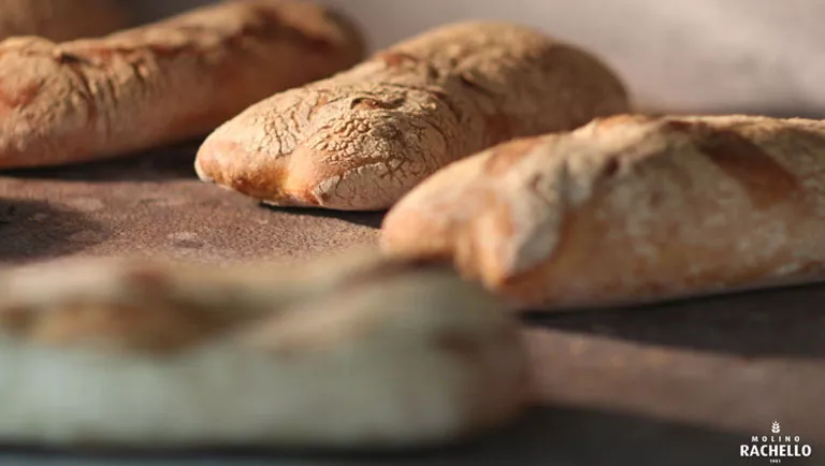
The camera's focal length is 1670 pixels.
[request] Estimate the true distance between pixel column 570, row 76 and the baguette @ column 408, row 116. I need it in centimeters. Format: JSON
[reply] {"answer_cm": 15.1}
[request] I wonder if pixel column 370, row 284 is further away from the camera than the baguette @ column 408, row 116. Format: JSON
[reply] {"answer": false}
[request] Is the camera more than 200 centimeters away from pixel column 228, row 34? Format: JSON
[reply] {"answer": false}
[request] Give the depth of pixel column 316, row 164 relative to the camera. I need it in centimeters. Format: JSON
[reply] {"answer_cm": 80.5}
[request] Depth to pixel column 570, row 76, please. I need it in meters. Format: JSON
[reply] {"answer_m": 0.946}
